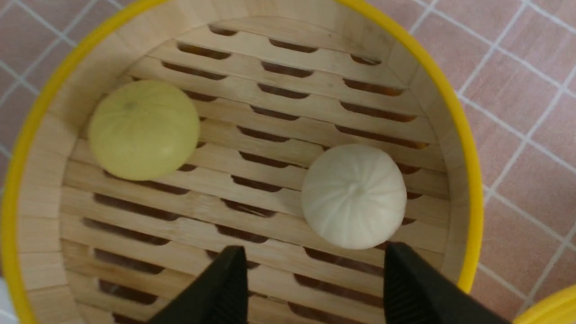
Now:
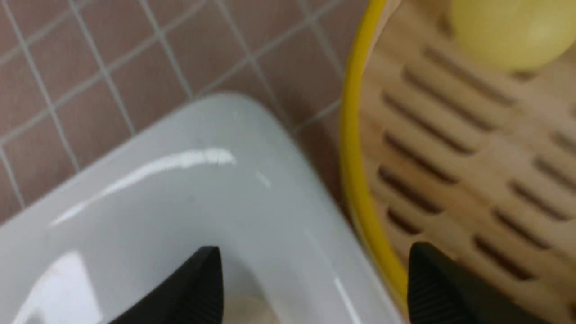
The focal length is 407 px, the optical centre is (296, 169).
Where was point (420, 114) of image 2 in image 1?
[116, 224]
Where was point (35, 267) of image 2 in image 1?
out of view
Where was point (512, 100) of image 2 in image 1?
[184, 187]
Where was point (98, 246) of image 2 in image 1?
out of view
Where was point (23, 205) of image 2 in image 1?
out of view
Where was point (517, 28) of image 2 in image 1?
[148, 141]
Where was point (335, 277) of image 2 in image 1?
out of view
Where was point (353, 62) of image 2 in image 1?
[14, 219]
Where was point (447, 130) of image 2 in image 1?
[143, 228]
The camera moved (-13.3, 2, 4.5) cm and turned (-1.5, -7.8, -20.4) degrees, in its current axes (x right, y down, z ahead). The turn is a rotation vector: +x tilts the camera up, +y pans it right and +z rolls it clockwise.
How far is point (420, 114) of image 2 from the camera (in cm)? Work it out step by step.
Match in image 1: (116, 224)
Lens distortion: small
Without the rotation = (116, 224) rotated by (1.5, 7.8, 20.4) degrees = (173, 158)
Parallax in x = 173 - 420 = -247 px
Pixels from centre = 173 - 296 = -123 px
Depth = (focal length * move right - pixels from centre * move ahead) / parallax = (407 * (-13.3) - (-123) * 4.5) / (-247) = (-5413.1 - (-553.5)) / (-247) = -4859.6 / (-247) = 19.7 cm
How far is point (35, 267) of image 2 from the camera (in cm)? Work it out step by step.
Match in image 1: out of view, so can't triangulate
Estimated depth ≈ 23.9 cm
